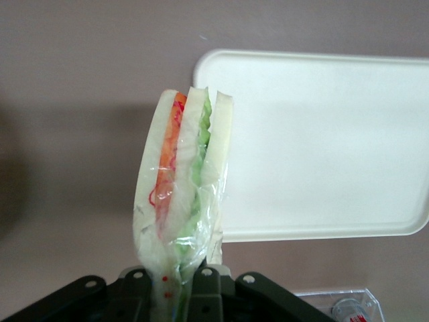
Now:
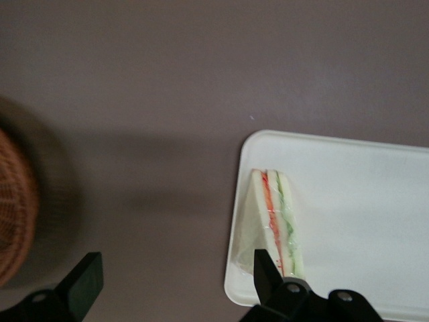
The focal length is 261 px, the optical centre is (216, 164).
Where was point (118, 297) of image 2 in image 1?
[86, 249]
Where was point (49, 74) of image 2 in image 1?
out of view
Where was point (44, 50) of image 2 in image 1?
out of view
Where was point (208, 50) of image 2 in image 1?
out of view
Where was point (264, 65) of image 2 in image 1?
out of view
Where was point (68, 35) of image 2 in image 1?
out of view
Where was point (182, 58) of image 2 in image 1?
out of view
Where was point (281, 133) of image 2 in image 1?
[237, 52]
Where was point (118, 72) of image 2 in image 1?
out of view
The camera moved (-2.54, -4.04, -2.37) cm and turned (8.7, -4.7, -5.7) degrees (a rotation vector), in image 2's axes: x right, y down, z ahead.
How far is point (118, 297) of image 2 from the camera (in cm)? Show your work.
Same point in image 1: (86, 249)
Lens distortion: small
With the camera's turn undone = (86, 249) rotated by (-8.7, 4.7, 5.7) degrees = (95, 278)
Shift in x = 95 − 118 = -23 px
Pixels from centre = 95 − 216 = -121 px
Depth = (focal length × move right − pixels from centre × move ahead) / shift = (261 × (-2.54) − (-121) × (-2.37)) / (-23) = (-662.94 − 286.77) / (-23) = -949.71 / (-23) = 41.3 cm
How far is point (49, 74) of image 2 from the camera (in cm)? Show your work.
Same point in image 1: out of view, so can't triangulate
Estimated depth ≈ 34.3 cm
